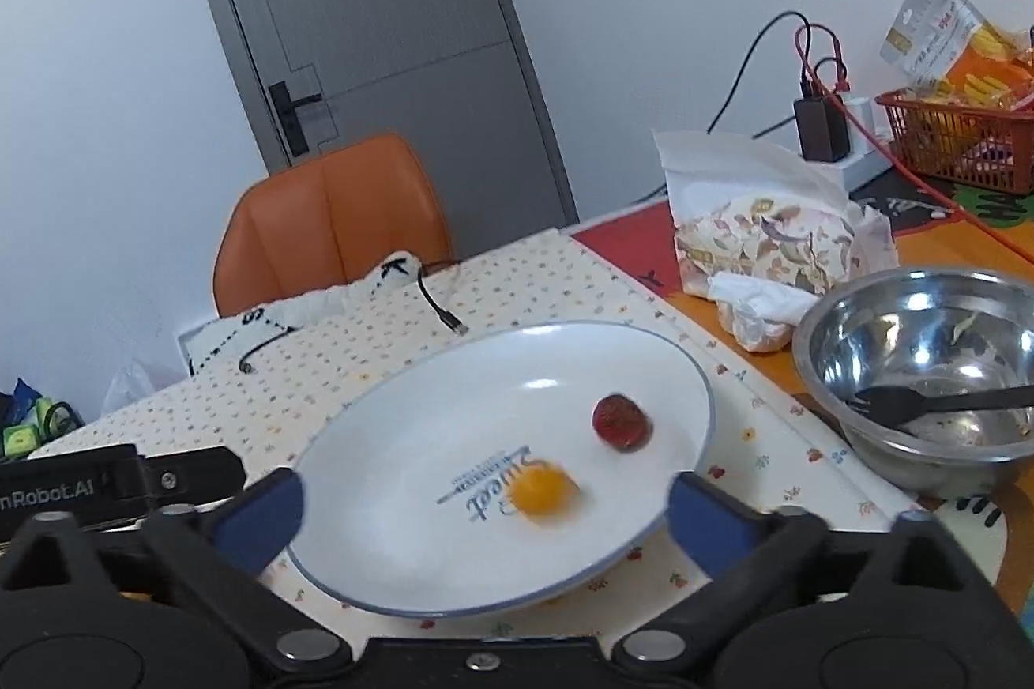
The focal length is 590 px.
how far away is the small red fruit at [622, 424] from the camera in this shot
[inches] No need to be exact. Roughly 10 in
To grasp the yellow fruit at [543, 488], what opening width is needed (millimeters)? Roughly 26 mm
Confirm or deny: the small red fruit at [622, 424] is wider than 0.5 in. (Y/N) Y
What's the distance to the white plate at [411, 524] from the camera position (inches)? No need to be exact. Roughly 11 in
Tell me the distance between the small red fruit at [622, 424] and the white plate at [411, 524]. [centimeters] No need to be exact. Roughly 11 cm
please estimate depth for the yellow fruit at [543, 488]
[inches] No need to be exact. Roughly 10 in
